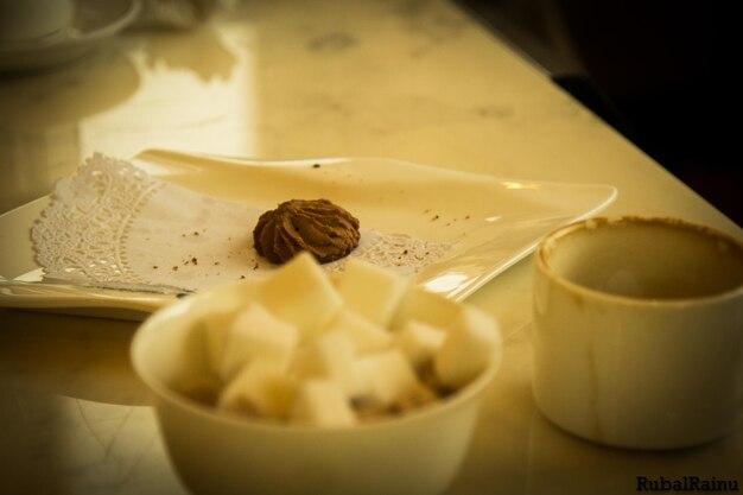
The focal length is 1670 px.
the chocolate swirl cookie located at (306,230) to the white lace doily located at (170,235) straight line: 0.054 m
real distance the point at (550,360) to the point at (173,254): 0.173 m
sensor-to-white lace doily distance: 0.602 m
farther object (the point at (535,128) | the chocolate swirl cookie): the point at (535,128)
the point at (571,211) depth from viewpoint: 0.598 m
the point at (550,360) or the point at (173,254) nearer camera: the point at (550,360)
